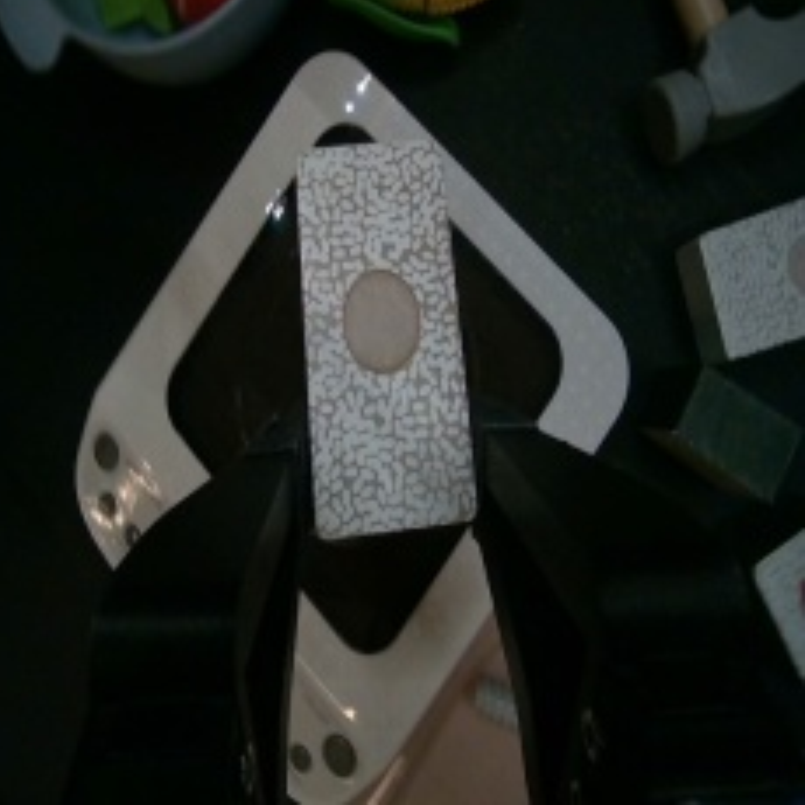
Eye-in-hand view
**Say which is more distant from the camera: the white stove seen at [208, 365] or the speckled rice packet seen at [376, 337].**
white stove

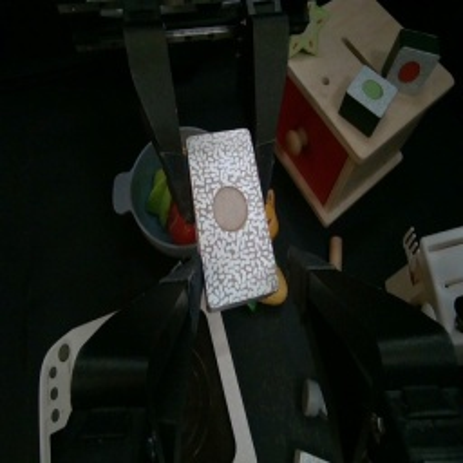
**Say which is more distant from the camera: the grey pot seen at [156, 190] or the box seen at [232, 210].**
grey pot

